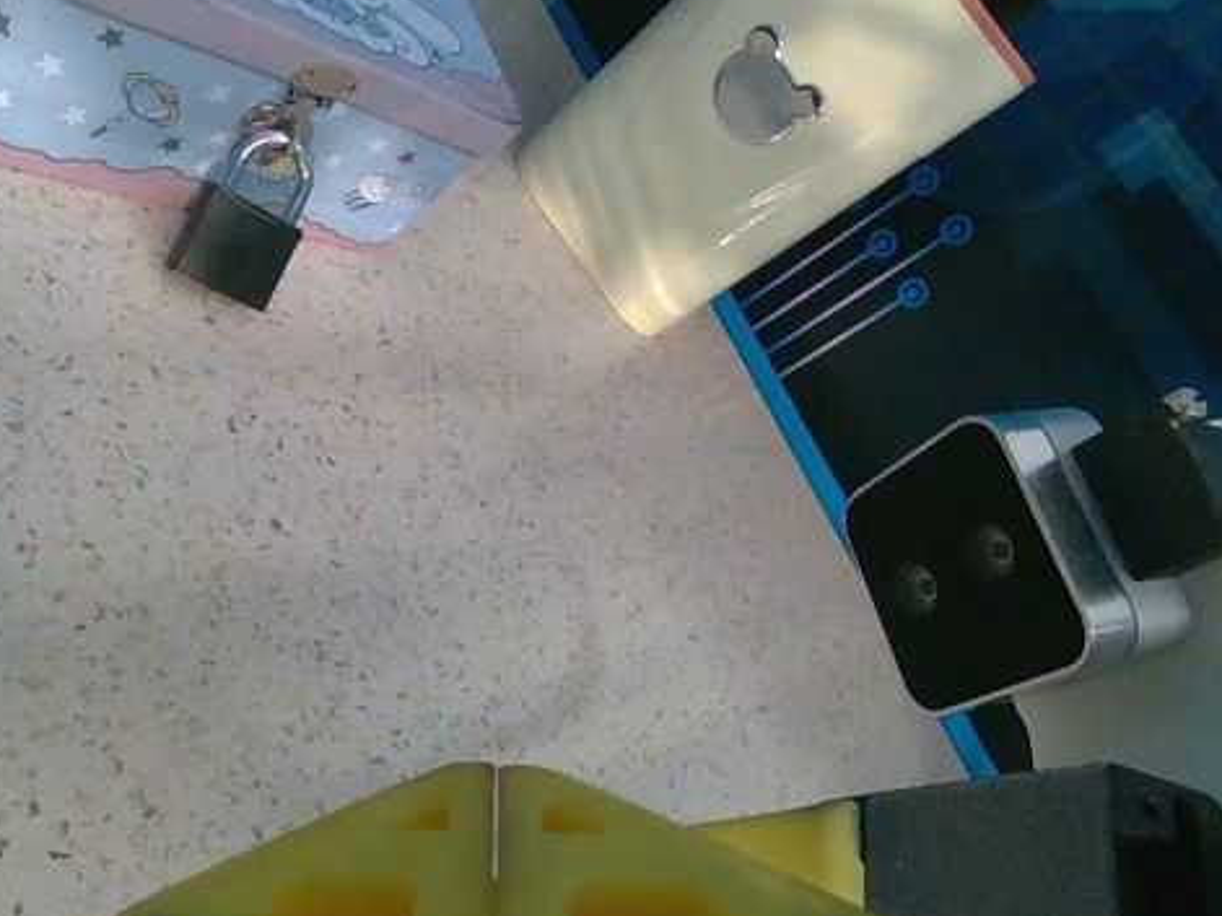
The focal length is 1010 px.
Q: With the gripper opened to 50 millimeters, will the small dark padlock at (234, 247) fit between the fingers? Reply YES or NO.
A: YES.
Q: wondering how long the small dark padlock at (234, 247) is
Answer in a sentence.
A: I'd guess 50 millimeters.
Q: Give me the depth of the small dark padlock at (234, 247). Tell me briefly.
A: Approximately 292 millimeters.
